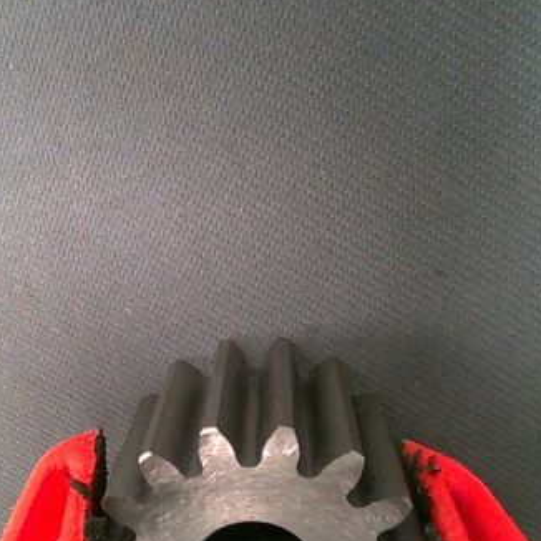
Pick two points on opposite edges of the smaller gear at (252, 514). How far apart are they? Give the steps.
Actual size ≈ 3.5 cm
Edge pixels: (117, 521), (411, 507)
Size in the image = √((411 − 117)² + (521 − 507)²) = 294 px
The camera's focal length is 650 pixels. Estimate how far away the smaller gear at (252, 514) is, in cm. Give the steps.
Distance = focal length × actual size ÷ size in the image = 650 × 3.5 ÷ 294 = 7.7 cm
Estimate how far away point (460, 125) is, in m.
0.083
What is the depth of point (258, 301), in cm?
9.7
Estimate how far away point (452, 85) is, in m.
0.082
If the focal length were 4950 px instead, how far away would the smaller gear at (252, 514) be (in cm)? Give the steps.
Distance = focal length × actual size ÷ size in the image = 4950 × 3.5 ÷ 294 = 58.9 cm
